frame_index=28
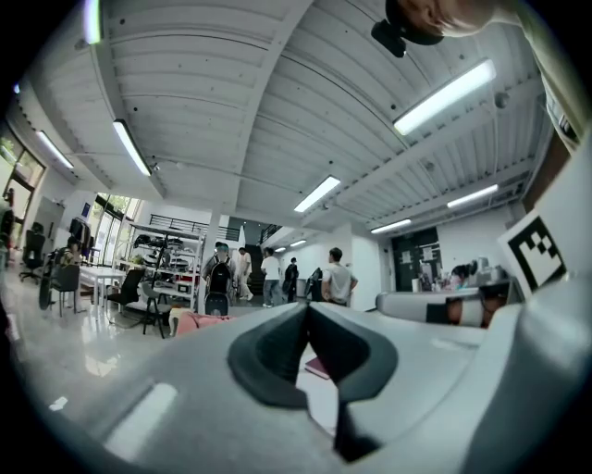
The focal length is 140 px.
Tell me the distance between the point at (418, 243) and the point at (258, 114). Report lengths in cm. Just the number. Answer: 560
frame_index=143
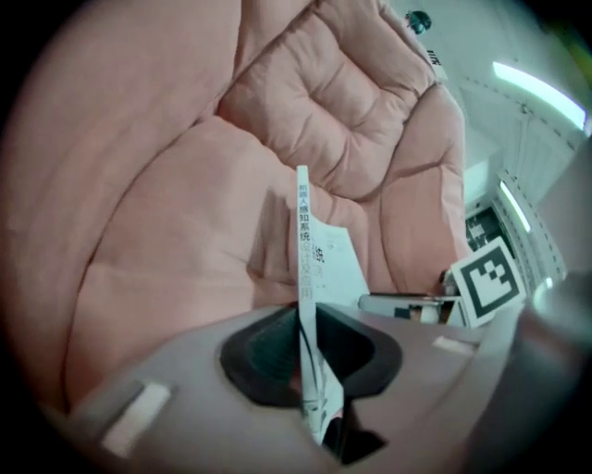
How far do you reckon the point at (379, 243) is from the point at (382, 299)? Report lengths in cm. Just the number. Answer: 12
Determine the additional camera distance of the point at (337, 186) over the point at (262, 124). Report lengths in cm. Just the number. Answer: 11
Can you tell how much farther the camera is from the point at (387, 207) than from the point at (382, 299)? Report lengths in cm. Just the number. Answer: 11
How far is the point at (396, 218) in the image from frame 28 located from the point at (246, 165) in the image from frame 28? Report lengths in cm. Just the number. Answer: 375
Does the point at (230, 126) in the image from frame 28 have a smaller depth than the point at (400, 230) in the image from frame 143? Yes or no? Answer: no
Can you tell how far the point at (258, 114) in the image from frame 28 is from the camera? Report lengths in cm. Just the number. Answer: 124
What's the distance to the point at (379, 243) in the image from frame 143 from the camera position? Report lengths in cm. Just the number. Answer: 25
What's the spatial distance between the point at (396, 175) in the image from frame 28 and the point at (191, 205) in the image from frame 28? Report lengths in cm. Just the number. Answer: 436
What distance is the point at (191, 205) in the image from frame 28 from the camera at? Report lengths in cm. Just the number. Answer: 279
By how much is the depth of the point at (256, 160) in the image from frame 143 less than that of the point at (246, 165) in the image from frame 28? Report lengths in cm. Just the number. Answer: 189
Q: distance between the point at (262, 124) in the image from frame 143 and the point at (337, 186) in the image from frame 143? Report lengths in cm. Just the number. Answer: 18
